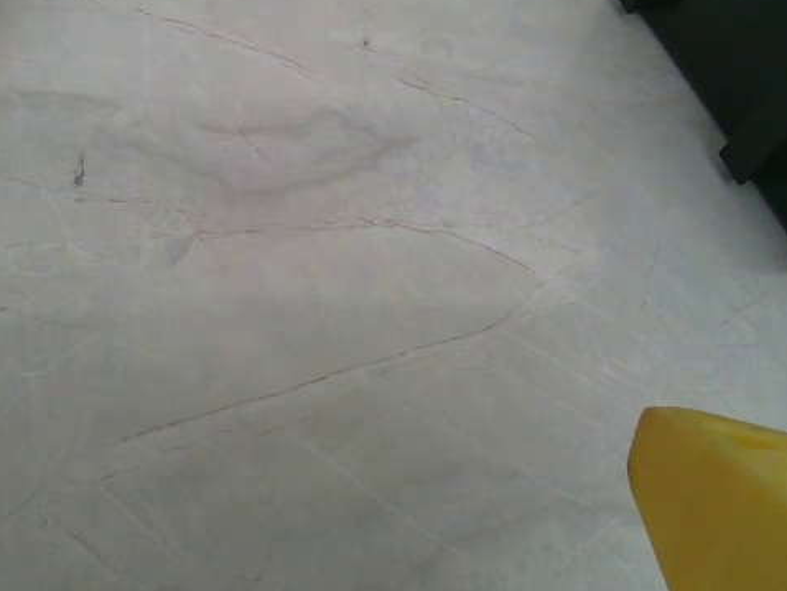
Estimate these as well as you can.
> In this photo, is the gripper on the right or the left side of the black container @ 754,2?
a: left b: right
a
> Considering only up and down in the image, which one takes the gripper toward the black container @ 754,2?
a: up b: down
a
